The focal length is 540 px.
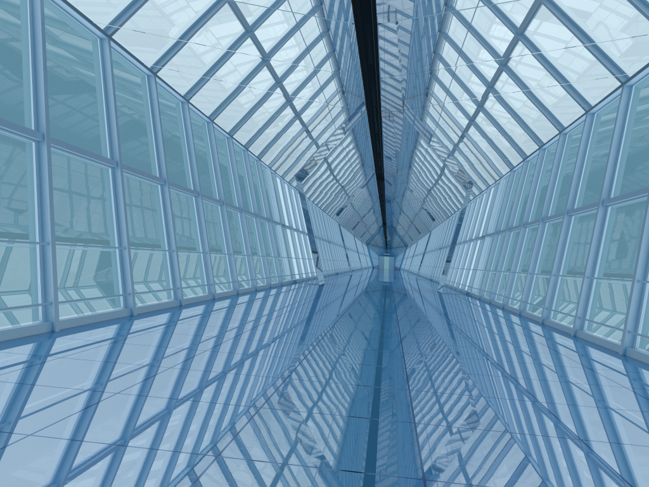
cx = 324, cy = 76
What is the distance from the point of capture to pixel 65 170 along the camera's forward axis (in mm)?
36392

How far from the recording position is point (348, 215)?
38.8 meters

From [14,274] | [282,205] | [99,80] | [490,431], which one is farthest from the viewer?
[99,80]

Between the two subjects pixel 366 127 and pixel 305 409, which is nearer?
pixel 305 409

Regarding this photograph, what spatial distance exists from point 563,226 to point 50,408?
1066 cm

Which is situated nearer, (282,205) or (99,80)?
(282,205)

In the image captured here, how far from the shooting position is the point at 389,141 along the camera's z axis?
12.2 meters

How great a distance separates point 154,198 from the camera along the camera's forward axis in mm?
31027

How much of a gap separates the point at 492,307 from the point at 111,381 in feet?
42.6

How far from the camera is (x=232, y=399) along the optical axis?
12.2 feet

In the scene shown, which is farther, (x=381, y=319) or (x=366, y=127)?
(x=366, y=127)

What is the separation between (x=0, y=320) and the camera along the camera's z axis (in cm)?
3439

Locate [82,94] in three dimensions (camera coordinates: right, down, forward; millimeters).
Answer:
(-17901, 1326, 39624)

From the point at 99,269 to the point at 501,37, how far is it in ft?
102

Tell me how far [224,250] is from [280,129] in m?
16.7

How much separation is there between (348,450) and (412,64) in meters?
5.36

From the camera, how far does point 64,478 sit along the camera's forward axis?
90.7 inches

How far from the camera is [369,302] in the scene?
1345 cm

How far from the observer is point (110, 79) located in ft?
30.5

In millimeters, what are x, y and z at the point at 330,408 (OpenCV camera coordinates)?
(41, 2258, 3646)

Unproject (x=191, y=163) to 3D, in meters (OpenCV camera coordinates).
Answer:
(-3.18, 2.07, 12.79)

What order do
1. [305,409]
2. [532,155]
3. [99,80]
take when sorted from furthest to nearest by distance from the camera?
1. [99,80]
2. [532,155]
3. [305,409]

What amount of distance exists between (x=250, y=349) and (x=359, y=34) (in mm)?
3834
